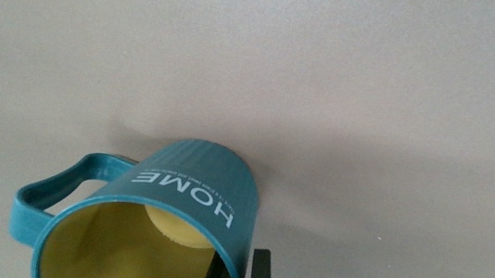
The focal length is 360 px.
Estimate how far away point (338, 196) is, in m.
0.232
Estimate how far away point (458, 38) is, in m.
0.203
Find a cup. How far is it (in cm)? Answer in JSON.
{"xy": [143, 238], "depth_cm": 21.1}
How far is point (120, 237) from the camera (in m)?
0.196
